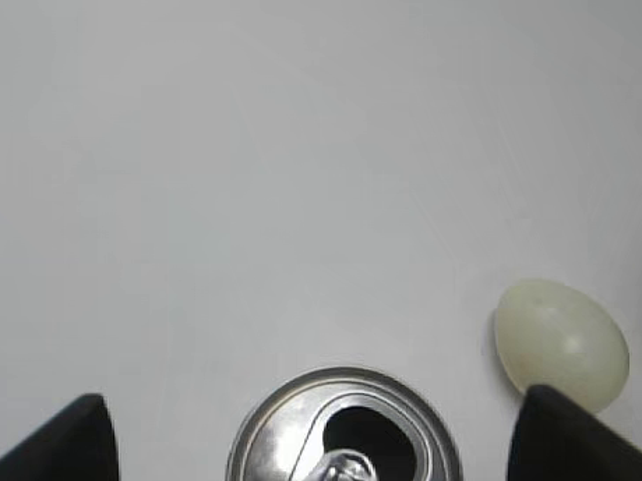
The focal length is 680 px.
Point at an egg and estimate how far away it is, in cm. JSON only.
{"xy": [560, 340], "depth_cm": 23.1}
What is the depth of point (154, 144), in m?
0.299
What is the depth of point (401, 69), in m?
0.299
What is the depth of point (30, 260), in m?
0.289
